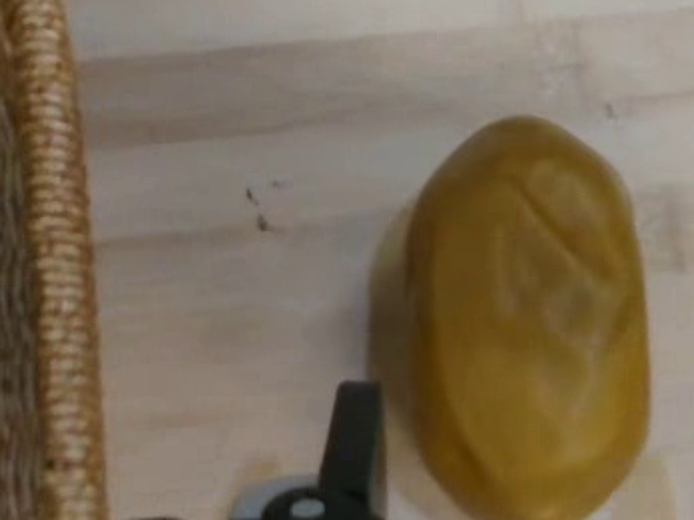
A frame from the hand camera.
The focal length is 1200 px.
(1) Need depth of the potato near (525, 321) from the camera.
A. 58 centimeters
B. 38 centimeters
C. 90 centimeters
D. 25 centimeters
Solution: D
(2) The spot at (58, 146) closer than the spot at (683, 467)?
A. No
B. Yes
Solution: B
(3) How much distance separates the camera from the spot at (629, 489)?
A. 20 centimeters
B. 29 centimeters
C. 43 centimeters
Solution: B
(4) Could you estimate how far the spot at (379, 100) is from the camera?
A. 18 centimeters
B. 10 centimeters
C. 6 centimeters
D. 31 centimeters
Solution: D
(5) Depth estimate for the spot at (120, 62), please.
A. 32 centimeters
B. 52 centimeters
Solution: A
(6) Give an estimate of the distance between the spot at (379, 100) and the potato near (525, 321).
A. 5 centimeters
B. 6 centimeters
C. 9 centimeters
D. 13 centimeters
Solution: C
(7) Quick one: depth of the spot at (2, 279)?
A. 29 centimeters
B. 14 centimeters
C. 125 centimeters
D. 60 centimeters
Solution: A
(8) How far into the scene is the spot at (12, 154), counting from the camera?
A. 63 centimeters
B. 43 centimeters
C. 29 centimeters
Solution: C
